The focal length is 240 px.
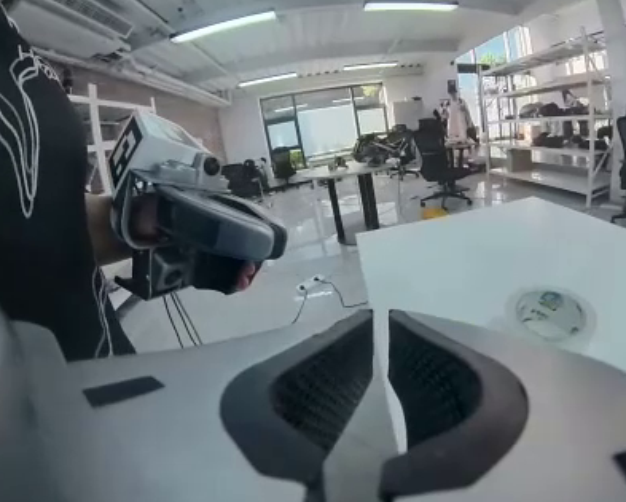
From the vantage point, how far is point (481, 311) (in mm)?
307

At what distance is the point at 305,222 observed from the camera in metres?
3.489

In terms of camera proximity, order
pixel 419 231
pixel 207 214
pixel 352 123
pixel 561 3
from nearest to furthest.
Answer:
1. pixel 207 214
2. pixel 419 231
3. pixel 561 3
4. pixel 352 123

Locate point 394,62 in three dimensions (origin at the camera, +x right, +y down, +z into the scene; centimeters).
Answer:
(139.7, -358.7, 350.8)

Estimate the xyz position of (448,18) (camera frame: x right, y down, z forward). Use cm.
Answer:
(187.9, -351.6, 215.4)

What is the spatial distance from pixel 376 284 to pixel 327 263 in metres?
1.854

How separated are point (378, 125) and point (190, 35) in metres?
3.488

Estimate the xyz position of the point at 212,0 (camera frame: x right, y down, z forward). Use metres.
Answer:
(-1.320, -2.531, 1.758)

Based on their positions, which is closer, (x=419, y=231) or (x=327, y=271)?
(x=419, y=231)

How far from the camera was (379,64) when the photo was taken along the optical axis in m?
3.558

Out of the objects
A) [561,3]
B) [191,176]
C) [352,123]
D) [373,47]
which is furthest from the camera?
[352,123]

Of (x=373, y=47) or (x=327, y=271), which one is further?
(x=373, y=47)

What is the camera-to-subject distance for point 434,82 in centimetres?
359.2

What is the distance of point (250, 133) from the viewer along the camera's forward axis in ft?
15.652

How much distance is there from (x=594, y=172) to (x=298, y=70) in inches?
198.56

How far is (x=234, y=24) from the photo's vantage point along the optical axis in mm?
1894

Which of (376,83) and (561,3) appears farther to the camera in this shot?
(376,83)

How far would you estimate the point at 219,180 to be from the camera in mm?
279

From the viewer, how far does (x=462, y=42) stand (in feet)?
9.143

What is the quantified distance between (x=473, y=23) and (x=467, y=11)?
512 millimetres

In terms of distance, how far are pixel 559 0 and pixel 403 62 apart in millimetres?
3020

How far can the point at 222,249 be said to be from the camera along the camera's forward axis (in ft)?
0.650

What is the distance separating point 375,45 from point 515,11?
98.14 inches
